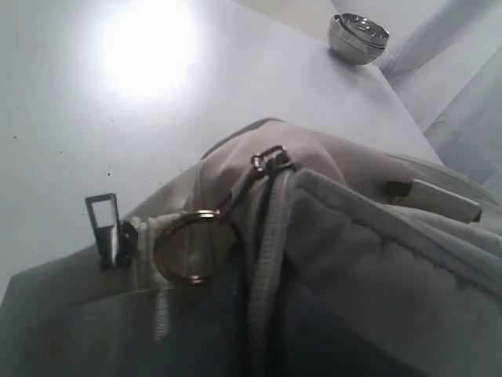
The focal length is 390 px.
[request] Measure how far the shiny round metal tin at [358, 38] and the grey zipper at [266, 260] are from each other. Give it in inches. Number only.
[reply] 37.1
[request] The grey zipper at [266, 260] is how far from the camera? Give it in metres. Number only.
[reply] 0.102
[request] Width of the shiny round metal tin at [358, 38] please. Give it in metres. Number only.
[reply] 0.147
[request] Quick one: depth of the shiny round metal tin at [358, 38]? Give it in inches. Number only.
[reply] 37.0
